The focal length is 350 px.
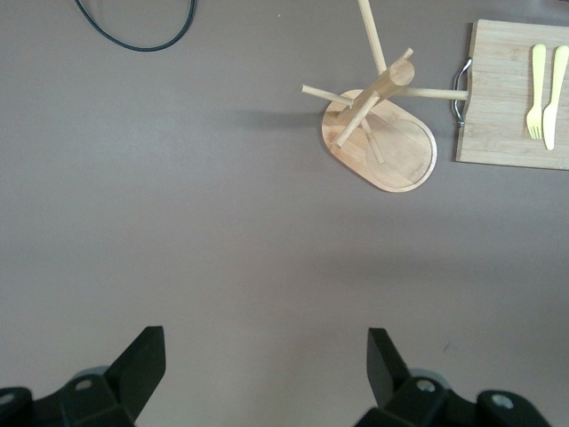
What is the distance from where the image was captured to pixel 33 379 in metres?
0.655

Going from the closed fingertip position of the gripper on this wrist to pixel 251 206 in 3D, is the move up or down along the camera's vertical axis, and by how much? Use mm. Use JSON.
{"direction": "up", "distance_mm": 81}

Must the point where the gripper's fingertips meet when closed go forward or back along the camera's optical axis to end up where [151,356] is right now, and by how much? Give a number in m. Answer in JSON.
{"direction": "back", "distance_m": 0.028}

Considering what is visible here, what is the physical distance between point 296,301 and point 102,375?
1.815ft

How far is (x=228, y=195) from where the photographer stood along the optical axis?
623 millimetres

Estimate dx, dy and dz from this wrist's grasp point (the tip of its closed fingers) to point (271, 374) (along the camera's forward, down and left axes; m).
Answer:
(0.504, 0.243, 0.020)

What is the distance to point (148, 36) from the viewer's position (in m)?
0.585

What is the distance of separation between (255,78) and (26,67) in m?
0.392

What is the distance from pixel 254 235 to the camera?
633 millimetres

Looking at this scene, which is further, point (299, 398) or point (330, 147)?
point (299, 398)

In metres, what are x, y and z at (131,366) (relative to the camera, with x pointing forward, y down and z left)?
(0.118, 0.052, 0.054)

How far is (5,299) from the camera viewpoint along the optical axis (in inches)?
24.94

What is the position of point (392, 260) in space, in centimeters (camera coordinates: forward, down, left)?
(64.7, 8.0, -19.8)

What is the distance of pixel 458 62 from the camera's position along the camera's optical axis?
60.4cm

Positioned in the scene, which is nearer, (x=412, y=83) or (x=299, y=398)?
(x=412, y=83)

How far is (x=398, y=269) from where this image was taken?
649 millimetres

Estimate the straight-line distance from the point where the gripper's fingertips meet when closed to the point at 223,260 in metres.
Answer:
0.485

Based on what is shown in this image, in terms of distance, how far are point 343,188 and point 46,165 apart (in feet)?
1.743

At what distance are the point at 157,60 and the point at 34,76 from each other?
0.701 ft

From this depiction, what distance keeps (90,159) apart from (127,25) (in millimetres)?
239

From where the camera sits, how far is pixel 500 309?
0.665 m

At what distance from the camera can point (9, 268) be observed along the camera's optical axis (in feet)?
2.056

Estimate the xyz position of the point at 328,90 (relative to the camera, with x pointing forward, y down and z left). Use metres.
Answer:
(0.605, -0.223, -0.072)

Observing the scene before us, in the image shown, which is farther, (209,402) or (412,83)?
(209,402)

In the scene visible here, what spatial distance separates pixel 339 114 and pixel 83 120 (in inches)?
17.57
